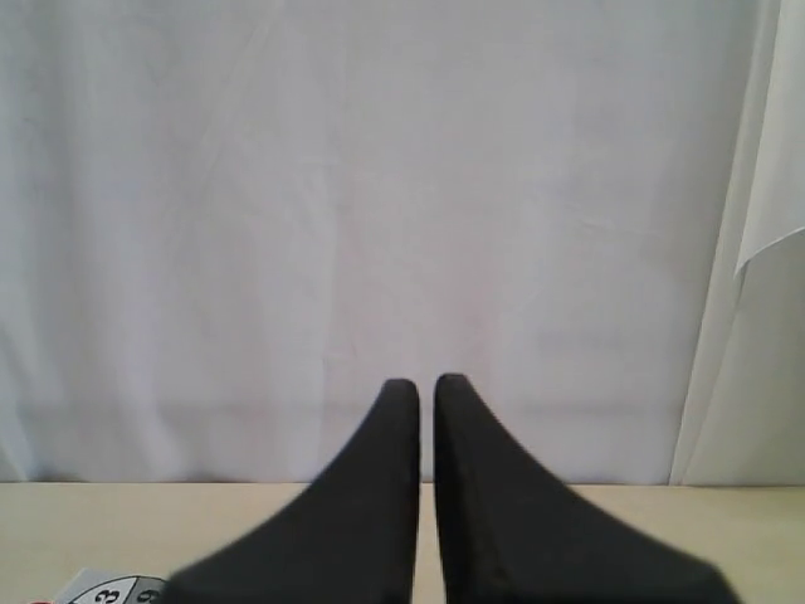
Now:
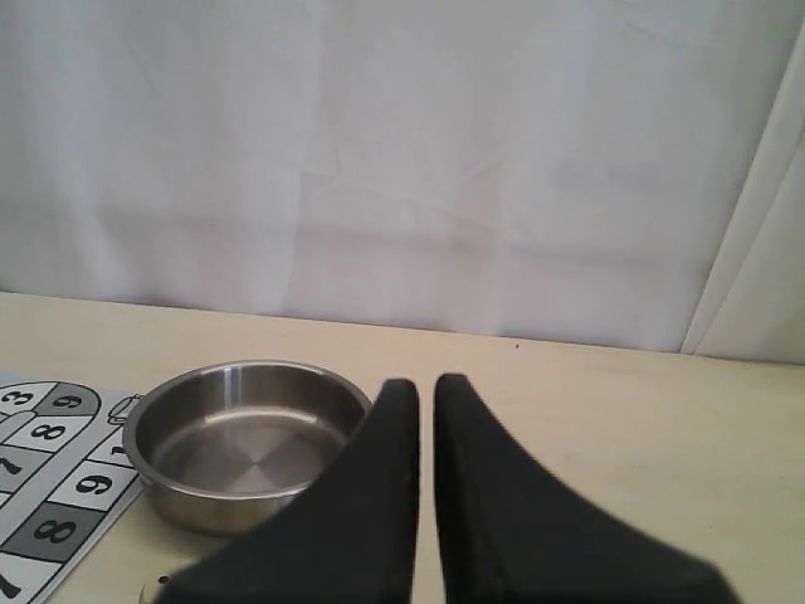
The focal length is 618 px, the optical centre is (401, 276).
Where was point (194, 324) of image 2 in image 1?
[241, 498]
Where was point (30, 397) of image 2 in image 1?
[117, 594]
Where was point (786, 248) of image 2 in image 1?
[745, 389]
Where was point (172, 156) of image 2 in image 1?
[216, 357]
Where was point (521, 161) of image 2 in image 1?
[506, 335]
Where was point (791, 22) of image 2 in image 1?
[714, 210]
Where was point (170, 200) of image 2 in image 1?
[215, 392]
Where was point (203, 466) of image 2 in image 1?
out of view
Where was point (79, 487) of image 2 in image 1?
out of view
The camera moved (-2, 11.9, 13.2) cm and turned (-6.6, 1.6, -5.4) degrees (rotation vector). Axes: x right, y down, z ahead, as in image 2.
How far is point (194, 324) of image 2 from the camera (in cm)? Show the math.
Same point in image 1: (241, 498)
Lens distortion: small
Corrected for the turn = (241, 498) rotated by (6.6, -1.6, 5.4) degrees = (211, 406)
Disparity in y = 406 - 324 = 82 px
Pixels from centre = 406 - 276 = 130 px
Depth = (focal length * move down - pixels from centre * move ahead) / disparity = (618 * 11.9 - 130 * 13.2) / 82 = (7354.2 - 1716) / 82 = 5638.2 / 82 = 68.8 cm
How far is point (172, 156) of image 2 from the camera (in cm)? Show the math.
Same point in image 1: (216, 357)
Lens distortion: small
Corrected for the turn = (216, 357) rotated by (6.6, -1.6, 5.4) degrees = (195, 267)
Disparity in y = 267 - 156 = 111 px
Pixels from centre = 267 - 276 = -9 px
Depth = (focal length * move down - pixels from centre * move ahead) / disparity = (618 * 11.9 - (-9) * 13.2) / 111 = (7354.2 - (-118.8)) / 111 = 7473 / 111 = 67.3 cm
